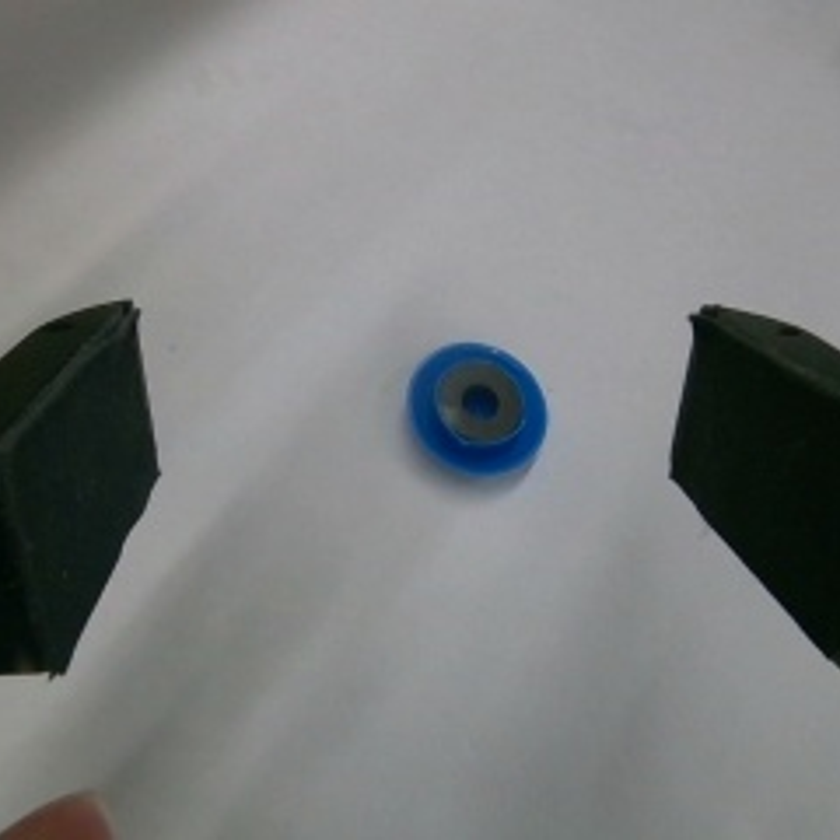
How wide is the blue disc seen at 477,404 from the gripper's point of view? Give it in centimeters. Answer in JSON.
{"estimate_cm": 2.8}
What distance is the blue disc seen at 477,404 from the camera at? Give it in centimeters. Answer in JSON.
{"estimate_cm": 15.8}
